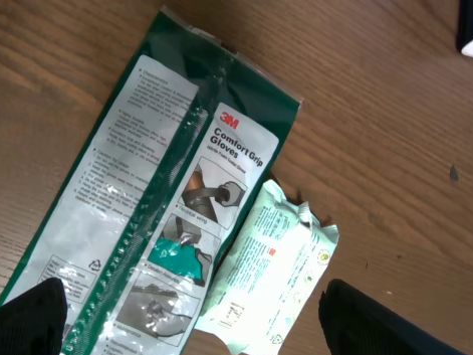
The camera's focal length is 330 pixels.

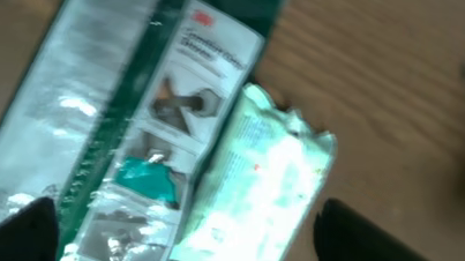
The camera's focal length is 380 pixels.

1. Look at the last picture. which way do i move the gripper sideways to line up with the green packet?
left
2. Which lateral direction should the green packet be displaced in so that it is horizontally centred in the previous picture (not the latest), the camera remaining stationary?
right
